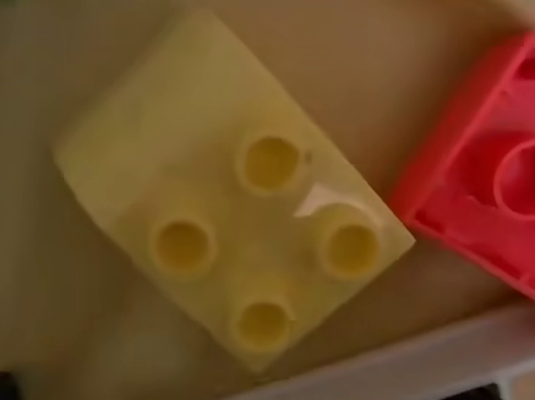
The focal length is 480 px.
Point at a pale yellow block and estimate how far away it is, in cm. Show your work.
Location: (195, 162)
Edge pixels: (120, 80), (332, 309)
Span in pixels = √((332 - 120)² + (309 - 80)²) = 312 px
Real span ≈ 5.0 cm
Depth = focal length · real span / span in pixels = 480 · 5.0 / 312 = 7.7 cm
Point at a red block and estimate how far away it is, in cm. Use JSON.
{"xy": [502, 185], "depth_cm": 8.0}
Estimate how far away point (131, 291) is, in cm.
9.2
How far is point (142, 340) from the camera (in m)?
0.10
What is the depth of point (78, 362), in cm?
9.6
